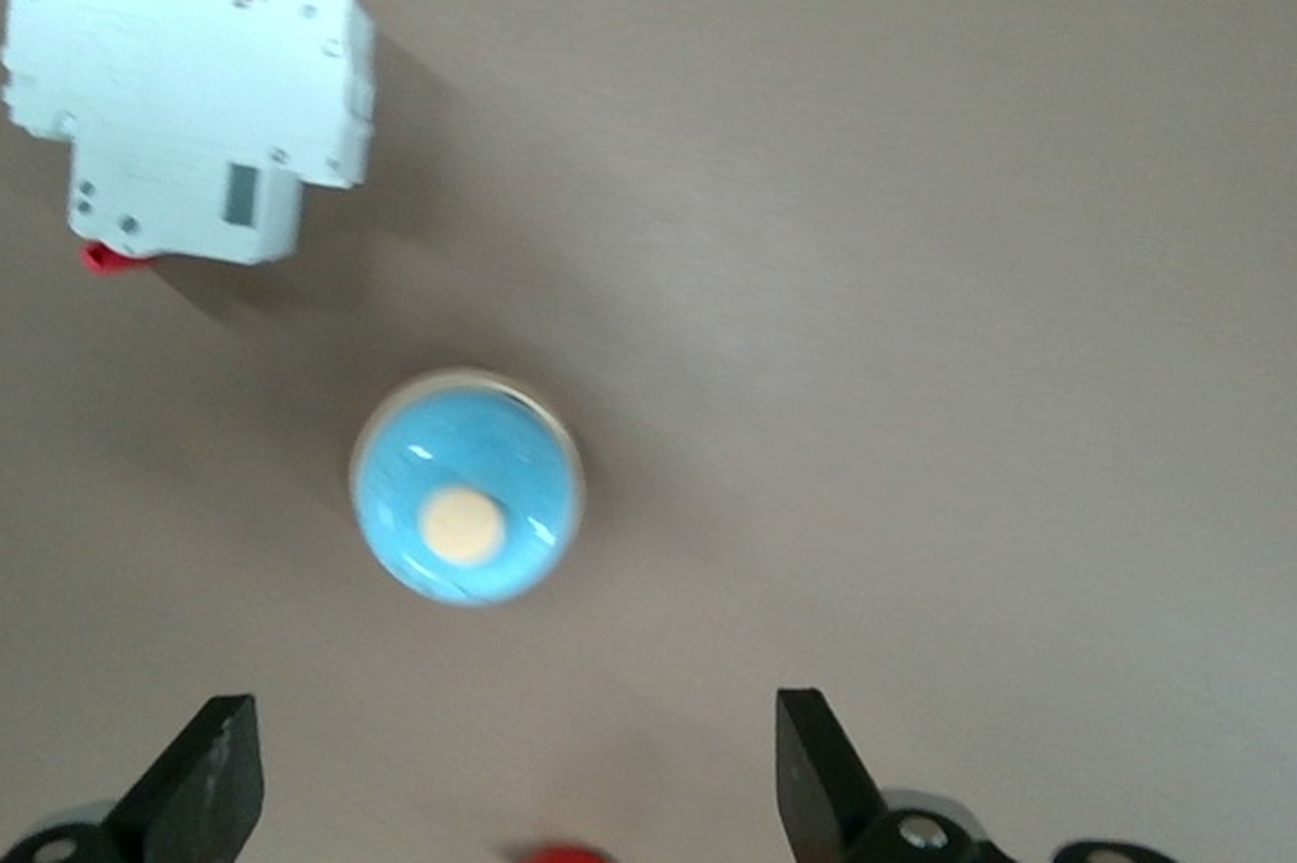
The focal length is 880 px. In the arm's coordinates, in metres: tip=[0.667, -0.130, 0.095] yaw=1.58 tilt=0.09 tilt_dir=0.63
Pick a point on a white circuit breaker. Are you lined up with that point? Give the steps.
White circuit breaker: at (198, 101)
Spot straight below the gripper: (516, 569)
Gap right in the picture ≈ -0.070 m
Gap up in the picture ≈ 0.118 m
Picture right, in the arm's axes = (cos(yaw), sin(yaw)) = (cos(1.58), sin(1.58)) = (-0.009, 1.000)
Picture up, in the arm's axes = (-sin(yaw), cos(yaw)) = (-1.000, -0.009)
Move = gap right × picture right + gap up × picture up = -0.070 × (-0.009, 1.000) + 0.118 × (-1.000, -0.009) = (-0.117, -0.071) m
Goal = tip + move = (0.667, -0.130) + (-0.117, -0.071) = (0.550, -0.201) m
Distance to move = √((-0.117)² + (-0.071)²) = 0.137 m
Lined up (within 0.02 m)? 0.137 ≥ 0.02, so no
